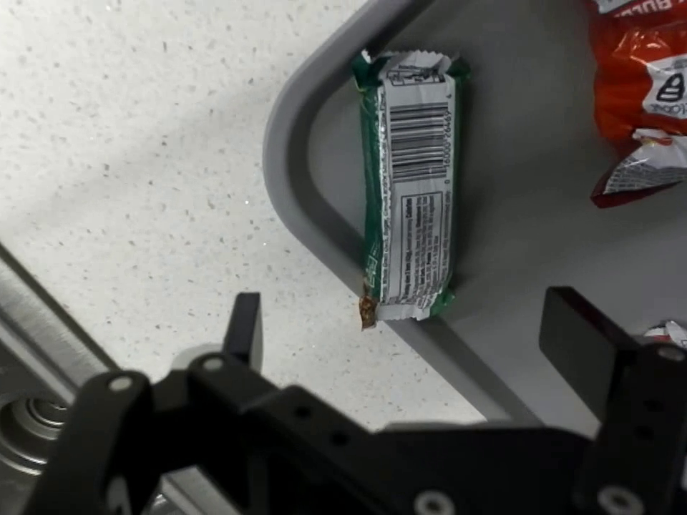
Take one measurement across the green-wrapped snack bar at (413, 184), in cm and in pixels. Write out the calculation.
Physical size ~ 12.4 cm
Edge pixels: (410, 52), (418, 319)
Apparent size = sqrt((418 - 410)**2 + (319 - 52)**2) = 267 px
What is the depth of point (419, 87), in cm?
21.3
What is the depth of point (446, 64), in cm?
21.6
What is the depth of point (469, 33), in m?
0.224
